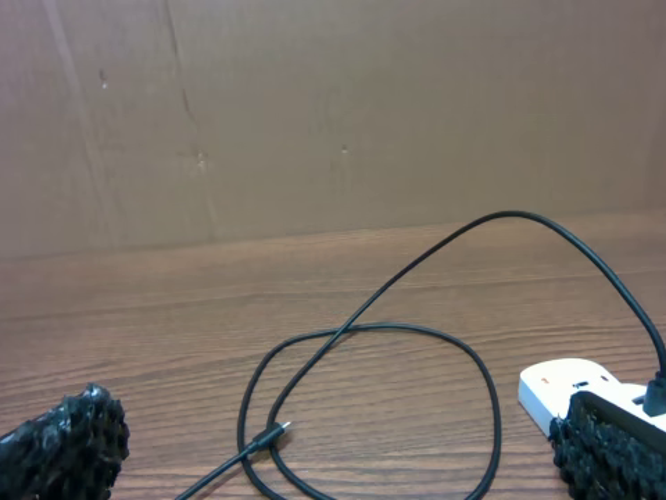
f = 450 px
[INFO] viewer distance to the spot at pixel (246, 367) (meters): 0.39
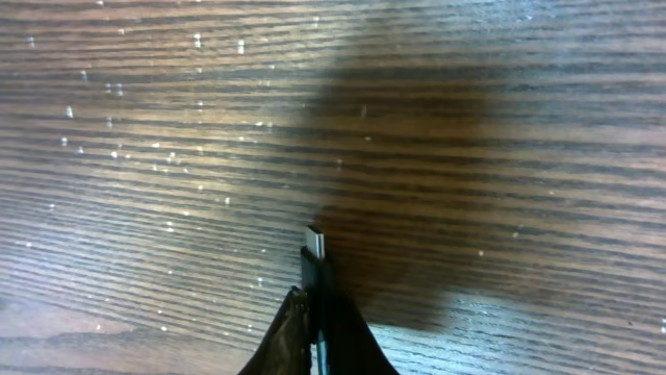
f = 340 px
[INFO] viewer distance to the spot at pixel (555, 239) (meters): 0.08
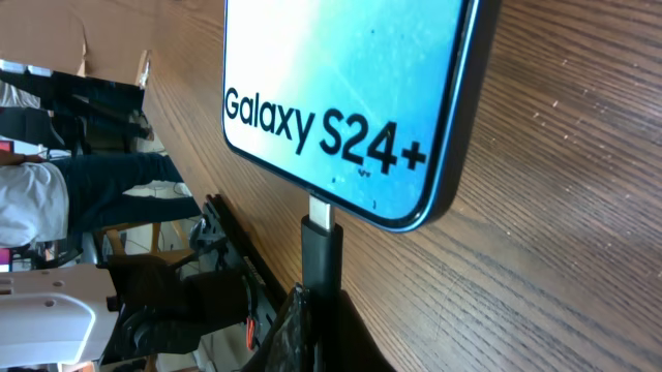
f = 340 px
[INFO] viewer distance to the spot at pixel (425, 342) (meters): 0.25
